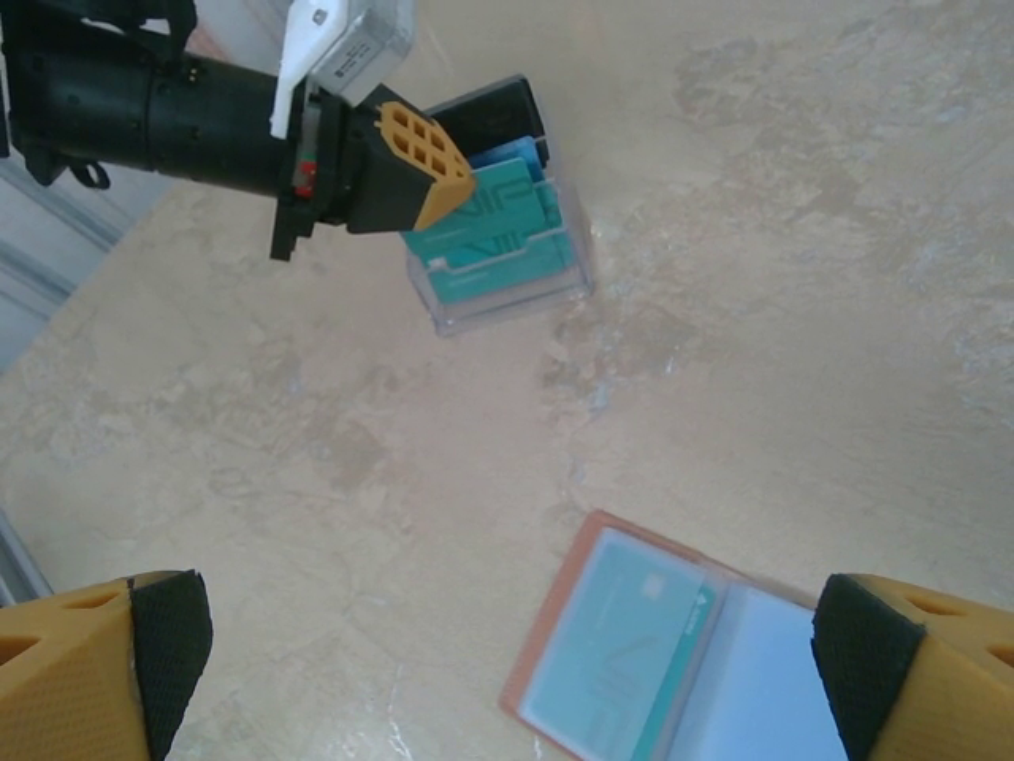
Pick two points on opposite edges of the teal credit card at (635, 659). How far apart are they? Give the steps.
Physical size ~ 6.3 cm
Edge pixels: (556, 625), (686, 682)
Size in the image = sqrt((686 - 556)**2 + (682 - 625)**2) = 142 px
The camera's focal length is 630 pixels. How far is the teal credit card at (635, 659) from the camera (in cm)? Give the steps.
Distance from the camera = focal length * physical size / size in the image = 630 * 6.3 / 142 = 28.0 cm
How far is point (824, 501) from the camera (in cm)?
28.7
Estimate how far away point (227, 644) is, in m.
0.37
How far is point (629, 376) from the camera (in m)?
0.35
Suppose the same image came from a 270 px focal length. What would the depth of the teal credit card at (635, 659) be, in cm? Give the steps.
Distance from the camera = focal length * physical size / size in the image = 270 * 6.3 / 142 = 12.0 cm
